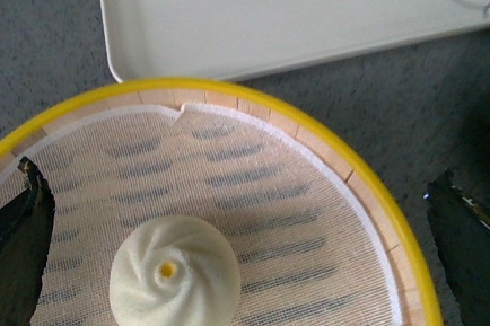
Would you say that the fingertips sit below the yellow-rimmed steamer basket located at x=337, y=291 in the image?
no
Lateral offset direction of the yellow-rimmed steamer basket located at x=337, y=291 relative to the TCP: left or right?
right
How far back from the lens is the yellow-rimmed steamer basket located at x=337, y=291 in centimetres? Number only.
20.3
